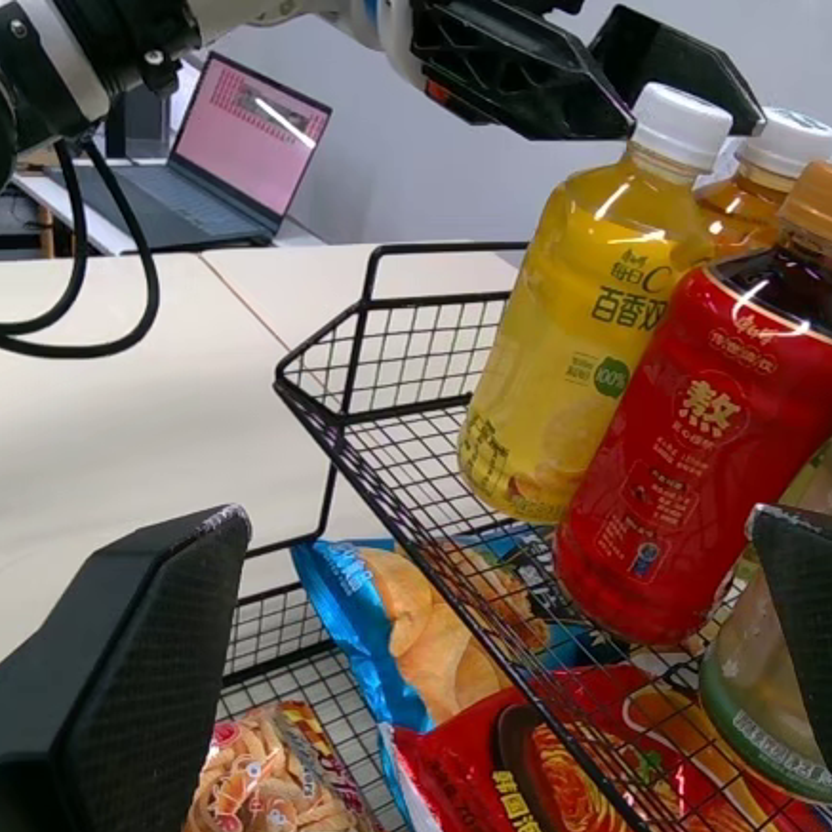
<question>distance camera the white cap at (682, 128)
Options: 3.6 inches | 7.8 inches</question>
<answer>7.8 inches</answer>
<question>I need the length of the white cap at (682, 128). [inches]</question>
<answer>1.0 inches.</answer>
